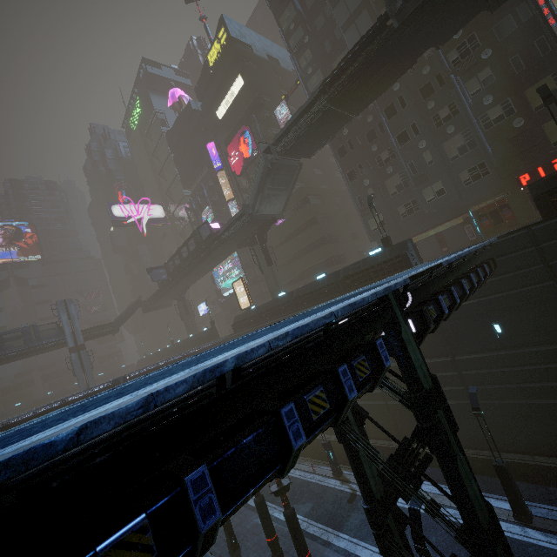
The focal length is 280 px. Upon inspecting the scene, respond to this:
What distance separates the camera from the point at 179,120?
55.2 metres

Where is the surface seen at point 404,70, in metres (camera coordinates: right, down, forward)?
(9.63, -15.90, 21.33)

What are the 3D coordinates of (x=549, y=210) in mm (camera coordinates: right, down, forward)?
(13339, -3362, 13703)

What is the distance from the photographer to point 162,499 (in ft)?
8.73

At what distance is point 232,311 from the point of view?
185 ft

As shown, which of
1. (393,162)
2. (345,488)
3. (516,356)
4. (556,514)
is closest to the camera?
(556,514)

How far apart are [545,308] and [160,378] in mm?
18557

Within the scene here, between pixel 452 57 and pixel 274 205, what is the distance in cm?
1975

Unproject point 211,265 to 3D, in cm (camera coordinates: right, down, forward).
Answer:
(-1040, -211, 4350)

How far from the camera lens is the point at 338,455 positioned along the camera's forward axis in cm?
2266

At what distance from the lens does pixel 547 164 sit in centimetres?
2086

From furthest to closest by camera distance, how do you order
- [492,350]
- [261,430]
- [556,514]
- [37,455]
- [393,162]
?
[393,162] → [492,350] → [556,514] → [261,430] → [37,455]

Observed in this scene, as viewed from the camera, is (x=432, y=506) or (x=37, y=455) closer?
(x=37, y=455)

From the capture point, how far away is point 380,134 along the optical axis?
96.1 ft

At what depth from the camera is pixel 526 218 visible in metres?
22.4

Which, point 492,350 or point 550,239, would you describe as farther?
point 492,350

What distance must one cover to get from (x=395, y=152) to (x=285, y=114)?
74.9 ft

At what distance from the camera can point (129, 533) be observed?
2.42 meters

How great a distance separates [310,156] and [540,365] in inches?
956

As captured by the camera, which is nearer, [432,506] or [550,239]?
[432,506]

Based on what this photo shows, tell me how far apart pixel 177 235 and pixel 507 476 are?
2963 inches

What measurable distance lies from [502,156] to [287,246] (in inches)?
998

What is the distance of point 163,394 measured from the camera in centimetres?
223
